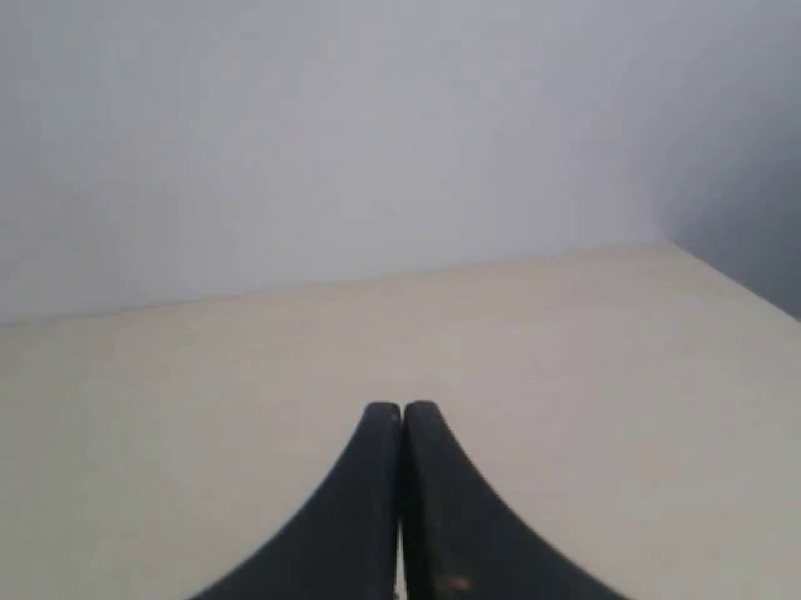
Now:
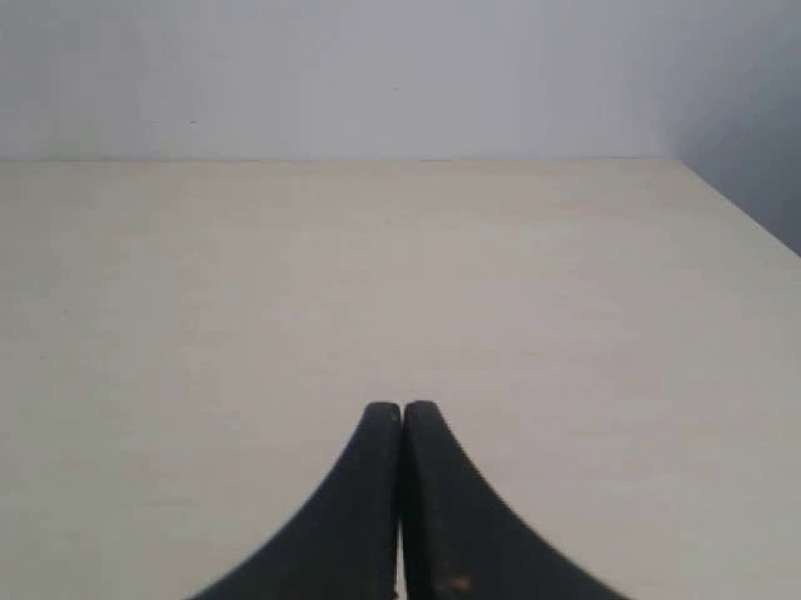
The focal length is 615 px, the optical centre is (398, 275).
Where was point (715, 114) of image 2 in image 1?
[702, 200]
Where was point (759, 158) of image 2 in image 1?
[754, 235]
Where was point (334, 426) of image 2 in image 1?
hidden
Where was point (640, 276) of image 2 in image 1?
[653, 370]
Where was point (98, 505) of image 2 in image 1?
out of view
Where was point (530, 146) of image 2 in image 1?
[529, 250]
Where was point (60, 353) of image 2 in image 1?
[97, 513]
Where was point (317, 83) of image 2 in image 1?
[322, 217]
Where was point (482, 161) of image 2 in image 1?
[486, 269]
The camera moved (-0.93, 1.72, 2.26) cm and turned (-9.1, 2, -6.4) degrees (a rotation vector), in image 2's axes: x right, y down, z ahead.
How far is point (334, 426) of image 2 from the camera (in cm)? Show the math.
Match in image 1: hidden, so can't triangulate
Estimated depth: about 35.7 cm
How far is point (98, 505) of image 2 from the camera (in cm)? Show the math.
Match in image 1: out of view, so can't triangulate
Estimated depth: about 30.8 cm
